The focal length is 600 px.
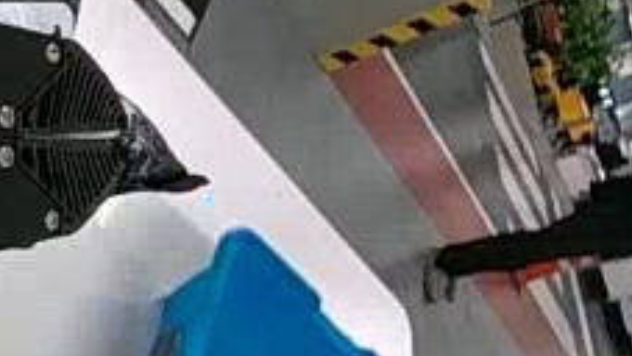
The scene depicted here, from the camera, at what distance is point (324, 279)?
2.161 feet

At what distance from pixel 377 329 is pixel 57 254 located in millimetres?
445

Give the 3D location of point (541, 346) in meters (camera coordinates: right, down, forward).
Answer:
(1.876, 1.397, 5.100)

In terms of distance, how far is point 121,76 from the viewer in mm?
464

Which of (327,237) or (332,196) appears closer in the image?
(327,237)

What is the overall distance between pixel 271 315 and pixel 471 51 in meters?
6.209

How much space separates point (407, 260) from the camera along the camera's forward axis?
2994mm

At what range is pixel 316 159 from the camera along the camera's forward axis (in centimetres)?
242.5

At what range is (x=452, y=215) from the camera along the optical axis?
3.905 metres

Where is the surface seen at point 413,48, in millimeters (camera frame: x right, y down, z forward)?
(703, -937, 4295)

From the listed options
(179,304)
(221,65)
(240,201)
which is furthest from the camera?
(221,65)

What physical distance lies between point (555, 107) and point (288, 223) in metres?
9.415

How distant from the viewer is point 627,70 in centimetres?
886.9

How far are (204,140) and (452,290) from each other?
301.4 centimetres

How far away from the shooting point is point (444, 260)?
10.729 ft

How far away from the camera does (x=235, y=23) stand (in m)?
2.158

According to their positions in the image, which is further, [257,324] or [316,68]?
[316,68]

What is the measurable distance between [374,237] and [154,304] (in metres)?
2.310

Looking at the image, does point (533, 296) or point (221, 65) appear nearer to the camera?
point (221, 65)

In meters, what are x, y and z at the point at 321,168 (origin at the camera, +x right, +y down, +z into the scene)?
(0.023, -0.042, 2.438)

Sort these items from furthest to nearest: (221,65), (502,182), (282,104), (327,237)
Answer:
(502,182) → (282,104) → (221,65) → (327,237)

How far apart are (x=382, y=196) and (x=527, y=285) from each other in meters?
2.915

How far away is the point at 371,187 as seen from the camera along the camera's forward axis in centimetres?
285.4
